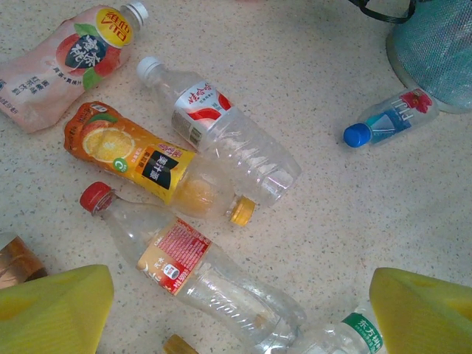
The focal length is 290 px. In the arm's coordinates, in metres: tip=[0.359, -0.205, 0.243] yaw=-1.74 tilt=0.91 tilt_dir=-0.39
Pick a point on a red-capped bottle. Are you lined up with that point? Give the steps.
Red-capped bottle: pixel (185, 265)
Where the gripper would land, going straight down: (186, 292)
Gap right in the picture ≈ -0.004 m
Gap up in the picture ≈ 0.021 m
Picture right, in the arm's axes = (cos(yaw), sin(yaw)) = (cos(-1.74), sin(-1.74)) = (-0.168, -0.986)
Picture up, in the arm's axes = (-sin(yaw), cos(yaw)) = (0.986, -0.168)
Move = gap right * picture right + gap up * picture up = -0.004 * (-0.168, -0.986) + 0.021 * (0.986, -0.168) = (0.021, 0.000) m
New position = tip + move = (0.359, -0.205) + (0.021, 0.000) = (0.380, -0.205) m
Distance to move = sqrt(0.021^2 + 0.000^2) = 0.021 m
Lined up (within 0.02 m)? 0.021 >= 0.02, so no
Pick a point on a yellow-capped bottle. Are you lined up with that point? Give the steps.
Yellow-capped bottle: pixel (147, 166)
Where the gripper would land, going straight down: (186, 292)
Gap right in the picture ≈ -0.047 m
Gap up in the picture ≈ 0.113 m
Picture right, in the arm's axes = (cos(yaw), sin(yaw)) = (cos(-1.74), sin(-1.74)) = (-0.168, -0.986)
Picture up, in the arm's axes = (-sin(yaw), cos(yaw)) = (0.986, -0.168)
Move = gap right * picture right + gap up * picture up = -0.047 * (-0.168, -0.986) + 0.113 * (0.986, -0.168) = (0.119, 0.027) m
New position = tip + move = (0.359, -0.205) + (0.119, 0.027) = (0.478, -0.178) m
Distance to move = sqrt(0.119^2 + 0.027^2) = 0.122 m
Lined up (within 0.02 m)? 0.122 >= 0.02, so no
